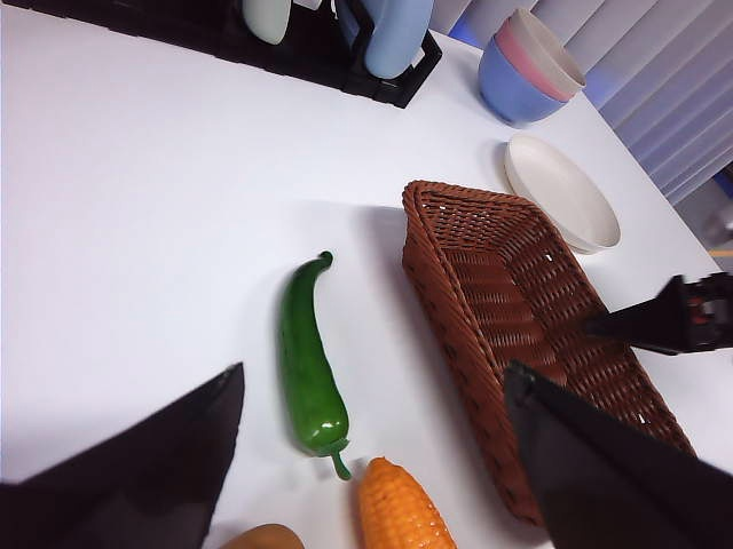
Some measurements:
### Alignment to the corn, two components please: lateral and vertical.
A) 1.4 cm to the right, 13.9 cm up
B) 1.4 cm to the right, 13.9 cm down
B

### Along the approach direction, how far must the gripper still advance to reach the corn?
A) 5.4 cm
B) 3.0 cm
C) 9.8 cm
C

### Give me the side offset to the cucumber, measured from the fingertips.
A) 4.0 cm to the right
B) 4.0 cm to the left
B

